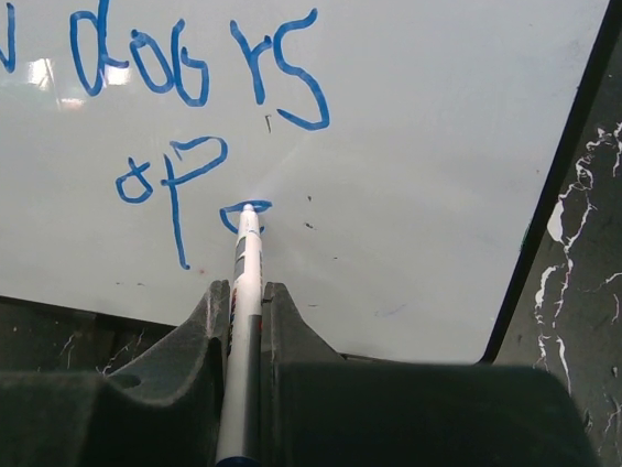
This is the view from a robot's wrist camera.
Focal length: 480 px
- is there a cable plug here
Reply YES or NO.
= NO
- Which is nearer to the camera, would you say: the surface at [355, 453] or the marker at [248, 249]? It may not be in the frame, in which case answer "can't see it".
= surface at [355, 453]
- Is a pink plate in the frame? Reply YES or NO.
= NO
